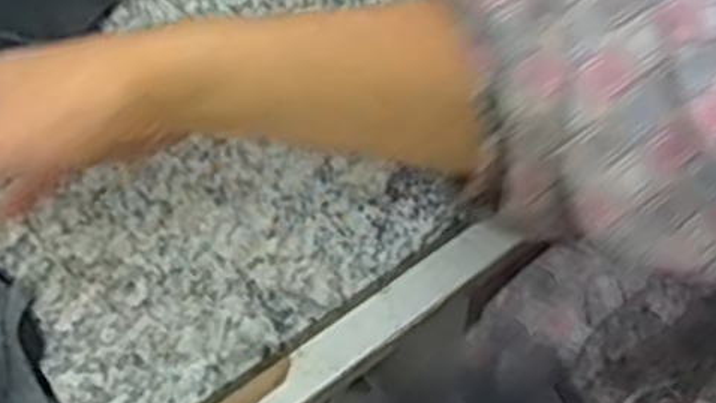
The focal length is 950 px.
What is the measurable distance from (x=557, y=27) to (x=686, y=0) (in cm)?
4.3

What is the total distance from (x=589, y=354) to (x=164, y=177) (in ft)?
0.802

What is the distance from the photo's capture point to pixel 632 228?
32.4cm

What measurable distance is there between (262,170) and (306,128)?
11.6 centimetres

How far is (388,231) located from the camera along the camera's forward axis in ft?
1.507

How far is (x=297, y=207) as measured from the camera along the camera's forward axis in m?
0.467

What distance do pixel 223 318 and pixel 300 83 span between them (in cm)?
15.0

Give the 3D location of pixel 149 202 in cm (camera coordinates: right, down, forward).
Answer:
(-10.0, 0.0, 47.5)

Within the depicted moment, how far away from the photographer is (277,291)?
0.456 metres

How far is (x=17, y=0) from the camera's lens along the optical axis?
1.626ft

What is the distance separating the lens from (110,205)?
477mm

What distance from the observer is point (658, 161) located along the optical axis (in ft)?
1.028

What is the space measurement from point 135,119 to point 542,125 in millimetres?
150

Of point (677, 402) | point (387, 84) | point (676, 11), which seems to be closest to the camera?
point (676, 11)

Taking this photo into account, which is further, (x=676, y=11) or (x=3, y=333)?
(x=3, y=333)

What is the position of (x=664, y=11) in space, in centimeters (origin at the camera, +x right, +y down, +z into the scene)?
(10.0, -6.2, 30.0)

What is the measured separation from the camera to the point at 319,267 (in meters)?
0.456

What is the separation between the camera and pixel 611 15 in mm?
304

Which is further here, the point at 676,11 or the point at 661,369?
the point at 661,369

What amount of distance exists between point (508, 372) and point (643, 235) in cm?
23.5

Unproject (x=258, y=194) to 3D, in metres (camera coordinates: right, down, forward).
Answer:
(-0.048, -0.004, 0.470)

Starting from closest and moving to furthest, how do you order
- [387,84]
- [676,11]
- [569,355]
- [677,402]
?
[676,11]
[387,84]
[677,402]
[569,355]

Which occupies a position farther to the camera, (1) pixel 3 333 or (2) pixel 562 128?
(1) pixel 3 333
